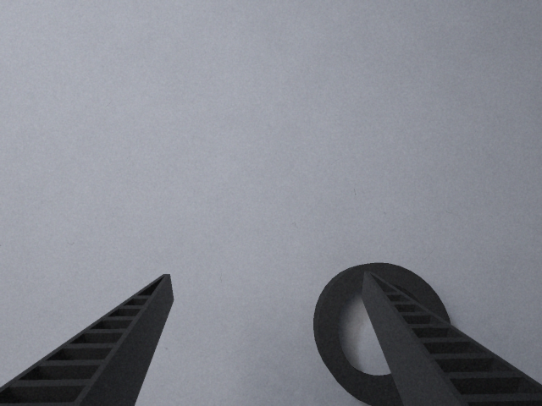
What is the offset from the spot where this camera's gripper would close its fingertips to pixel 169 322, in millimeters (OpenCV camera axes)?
(-86, 62, 103)

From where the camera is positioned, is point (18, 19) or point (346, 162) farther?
point (18, 19)

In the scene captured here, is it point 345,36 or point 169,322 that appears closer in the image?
point 169,322

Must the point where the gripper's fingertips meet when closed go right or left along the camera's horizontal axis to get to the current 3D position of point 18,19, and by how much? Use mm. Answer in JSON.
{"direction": "left", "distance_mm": 289}

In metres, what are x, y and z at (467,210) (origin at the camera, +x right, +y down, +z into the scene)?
(0.192, 0.007, 0.282)

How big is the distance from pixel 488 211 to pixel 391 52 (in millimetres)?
203

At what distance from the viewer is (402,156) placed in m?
0.296

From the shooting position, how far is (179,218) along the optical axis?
27.4 centimetres

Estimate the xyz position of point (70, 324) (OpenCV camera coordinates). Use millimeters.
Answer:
(-172, 105, 247)

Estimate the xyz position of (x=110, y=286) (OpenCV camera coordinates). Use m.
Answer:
(-0.143, 0.074, 0.256)

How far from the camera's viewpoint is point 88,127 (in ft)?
0.974

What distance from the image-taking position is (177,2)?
1.122 feet

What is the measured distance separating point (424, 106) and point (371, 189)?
11.6 centimetres

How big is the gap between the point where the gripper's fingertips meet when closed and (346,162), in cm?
18.6

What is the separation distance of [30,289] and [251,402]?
0.216 meters

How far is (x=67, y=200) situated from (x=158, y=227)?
0.093 meters

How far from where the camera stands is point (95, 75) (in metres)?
0.313

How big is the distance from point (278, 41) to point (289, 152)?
0.139m

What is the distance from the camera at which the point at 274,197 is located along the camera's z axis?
0.281m

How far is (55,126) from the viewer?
0.972 ft

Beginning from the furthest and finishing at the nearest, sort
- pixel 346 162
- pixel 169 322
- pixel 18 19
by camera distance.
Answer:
pixel 18 19, pixel 346 162, pixel 169 322

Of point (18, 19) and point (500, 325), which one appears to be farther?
point (18, 19)

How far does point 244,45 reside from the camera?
328 millimetres

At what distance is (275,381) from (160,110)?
0.282 m

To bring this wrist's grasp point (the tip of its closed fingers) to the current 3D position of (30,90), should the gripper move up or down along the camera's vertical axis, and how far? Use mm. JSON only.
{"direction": "up", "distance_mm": 162}

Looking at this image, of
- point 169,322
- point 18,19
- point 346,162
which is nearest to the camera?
point 169,322

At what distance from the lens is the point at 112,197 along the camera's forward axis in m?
0.278
